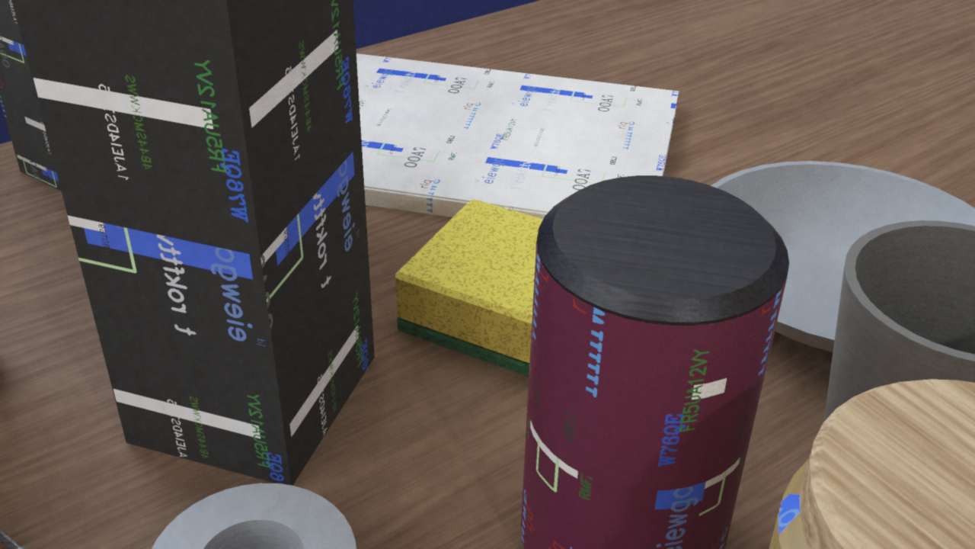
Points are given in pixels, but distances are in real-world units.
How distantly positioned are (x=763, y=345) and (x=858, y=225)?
0.24 metres

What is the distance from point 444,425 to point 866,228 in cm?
22.8

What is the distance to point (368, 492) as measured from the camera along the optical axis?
362 millimetres

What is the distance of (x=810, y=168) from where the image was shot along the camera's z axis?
1.620 feet

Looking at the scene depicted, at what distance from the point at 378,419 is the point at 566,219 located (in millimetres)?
145

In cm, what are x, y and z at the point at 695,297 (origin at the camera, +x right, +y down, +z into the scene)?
(5.0, 0.6, 25.2)

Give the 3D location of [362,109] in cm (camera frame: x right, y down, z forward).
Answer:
(-6.8, -8.9, 57.0)

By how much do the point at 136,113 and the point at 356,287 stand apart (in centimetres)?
11.8

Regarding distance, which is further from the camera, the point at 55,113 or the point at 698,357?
the point at 55,113

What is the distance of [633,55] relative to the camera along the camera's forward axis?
0.66m

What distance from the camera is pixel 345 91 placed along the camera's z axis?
0.34 m

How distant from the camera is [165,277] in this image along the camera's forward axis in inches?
12.69

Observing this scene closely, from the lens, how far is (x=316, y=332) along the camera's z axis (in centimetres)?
35.6

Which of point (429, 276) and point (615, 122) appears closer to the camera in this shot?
point (429, 276)

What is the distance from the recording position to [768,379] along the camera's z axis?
0.41m

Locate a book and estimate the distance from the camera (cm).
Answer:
[500, 135], 54.9 cm

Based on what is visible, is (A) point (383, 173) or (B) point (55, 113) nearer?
(B) point (55, 113)

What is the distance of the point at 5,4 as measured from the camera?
46.2 cm
